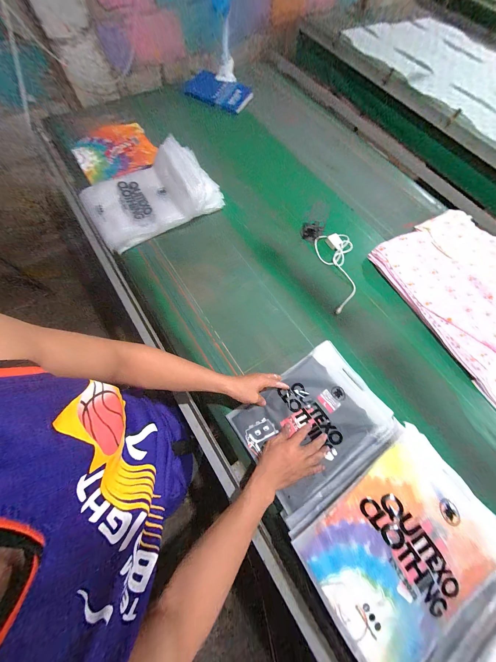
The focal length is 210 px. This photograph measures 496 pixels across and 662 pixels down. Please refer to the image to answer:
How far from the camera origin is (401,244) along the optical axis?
0.741 metres

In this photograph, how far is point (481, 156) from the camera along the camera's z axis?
126.1cm

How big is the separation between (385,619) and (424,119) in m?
2.559

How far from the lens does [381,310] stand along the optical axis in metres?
0.714

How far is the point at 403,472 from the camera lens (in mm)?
401

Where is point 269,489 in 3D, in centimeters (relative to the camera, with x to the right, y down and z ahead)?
(4.2, 30.7, 40.4)

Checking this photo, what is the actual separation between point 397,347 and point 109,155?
1247 millimetres

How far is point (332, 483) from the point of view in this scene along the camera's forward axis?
1.442 feet

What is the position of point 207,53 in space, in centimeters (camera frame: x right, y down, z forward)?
(-32.4, -223.5, 168.3)

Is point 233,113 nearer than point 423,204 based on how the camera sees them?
No

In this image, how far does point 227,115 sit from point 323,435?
5.517 feet

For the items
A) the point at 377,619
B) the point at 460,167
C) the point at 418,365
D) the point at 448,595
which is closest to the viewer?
the point at 377,619

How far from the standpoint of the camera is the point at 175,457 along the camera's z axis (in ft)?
1.564

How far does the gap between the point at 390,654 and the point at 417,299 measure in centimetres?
74.8

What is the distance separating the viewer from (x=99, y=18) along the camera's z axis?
3.872 ft

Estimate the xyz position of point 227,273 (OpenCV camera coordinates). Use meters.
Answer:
(-0.066, -0.188, 0.688)

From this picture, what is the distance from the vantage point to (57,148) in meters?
0.763

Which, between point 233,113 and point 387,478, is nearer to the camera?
point 387,478

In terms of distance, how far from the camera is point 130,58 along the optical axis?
1.490m

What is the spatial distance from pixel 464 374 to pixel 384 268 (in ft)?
1.304

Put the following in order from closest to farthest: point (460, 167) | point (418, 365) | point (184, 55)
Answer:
1. point (418, 365)
2. point (460, 167)
3. point (184, 55)

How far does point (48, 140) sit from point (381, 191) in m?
1.629
